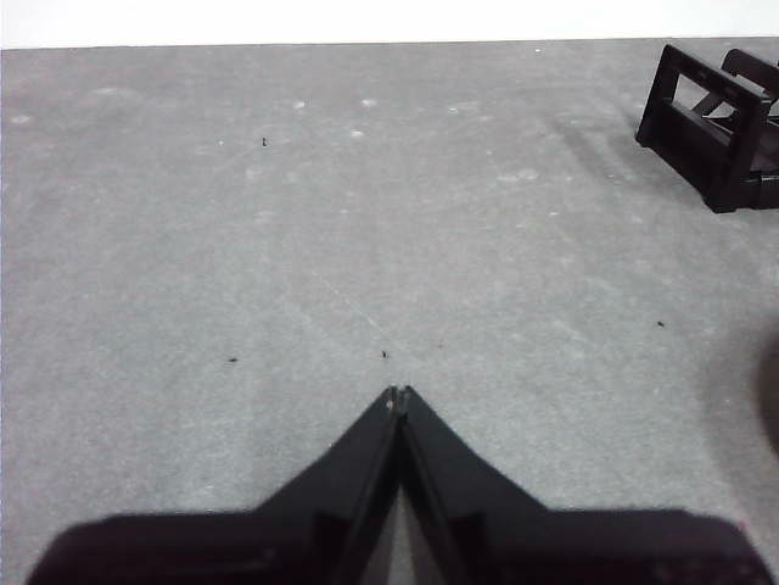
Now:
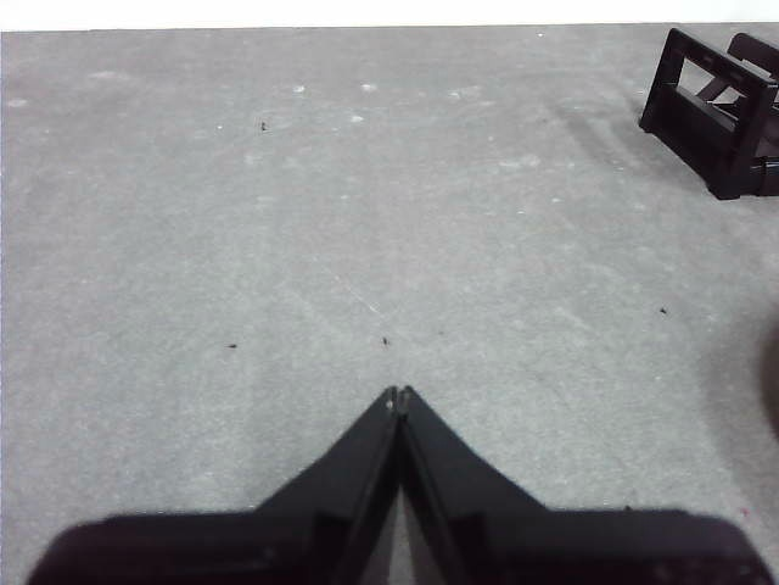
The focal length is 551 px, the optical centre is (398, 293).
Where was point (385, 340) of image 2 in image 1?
[384, 354]
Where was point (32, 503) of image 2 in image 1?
[33, 518]
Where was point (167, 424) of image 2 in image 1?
[167, 438]
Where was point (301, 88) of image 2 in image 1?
[301, 104]
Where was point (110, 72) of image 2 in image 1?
[112, 88]
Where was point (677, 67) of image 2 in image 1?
[672, 82]
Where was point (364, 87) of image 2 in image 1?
[364, 102]
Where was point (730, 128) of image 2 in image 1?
[725, 142]
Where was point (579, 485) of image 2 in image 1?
[578, 498]
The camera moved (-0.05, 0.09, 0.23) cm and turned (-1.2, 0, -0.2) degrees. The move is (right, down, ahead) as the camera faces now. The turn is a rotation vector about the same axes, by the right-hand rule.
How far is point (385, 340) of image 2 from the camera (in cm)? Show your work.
Same point in image 1: (384, 354)
Lens distortion: small
With the camera's turn undone = (384, 354) rotated by (1.2, 0, 0.2) degrees = (384, 342)
Shift in y = 342 - 340 = 2 px, too small to triangulate
Depth by eye: about 26.5 cm
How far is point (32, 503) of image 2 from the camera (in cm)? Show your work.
Same point in image 1: (33, 518)
Lens distortion: small
With the camera's turn undone = (33, 518) rotated by (1.2, 0, 0.2) degrees = (35, 503)
Shift in x = 35 - 32 = 3 px, too small to triangulate
Depth by eye: about 19.8 cm
